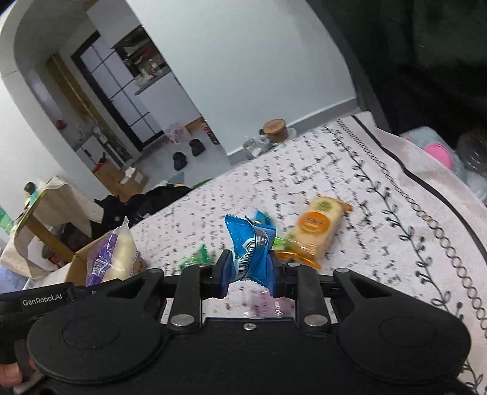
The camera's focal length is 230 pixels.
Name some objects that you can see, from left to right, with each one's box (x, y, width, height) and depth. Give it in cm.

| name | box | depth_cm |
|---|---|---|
| cardboard box | [35, 236, 111, 51] | 35.8 |
| cardboard box | [94, 160, 54, 43] | 186.6 |
| black slipper | [173, 151, 14, 20] | 184.2 |
| green candy wrapper | [179, 245, 33, 26] | 29.8 |
| black slipper | [189, 139, 17, 17] | 185.3 |
| clear plastic bag | [248, 290, 47, 28] | 21.7 |
| brown round container | [262, 119, 26, 24] | 120.7 |
| packaged bread | [287, 197, 65, 64] | 21.7 |

